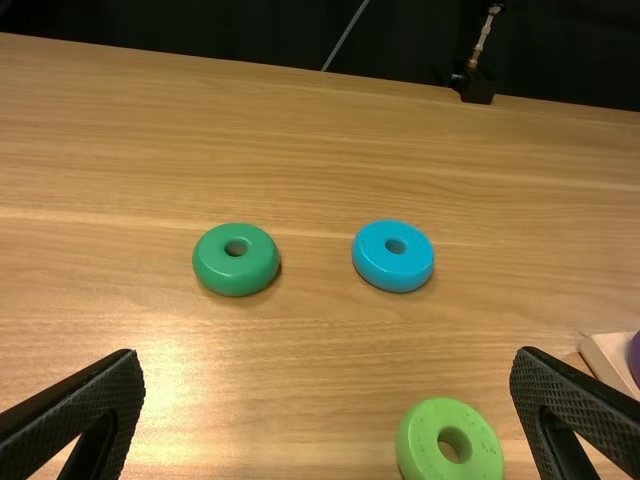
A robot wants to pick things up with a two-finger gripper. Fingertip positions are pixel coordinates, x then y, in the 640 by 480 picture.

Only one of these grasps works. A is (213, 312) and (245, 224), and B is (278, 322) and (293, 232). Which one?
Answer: A

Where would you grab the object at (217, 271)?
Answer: [[177, 266], [292, 263]]

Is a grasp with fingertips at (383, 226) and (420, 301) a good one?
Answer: Yes

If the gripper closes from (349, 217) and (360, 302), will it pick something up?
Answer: No

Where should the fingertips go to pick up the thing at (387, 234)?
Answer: [[339, 242], [443, 281]]

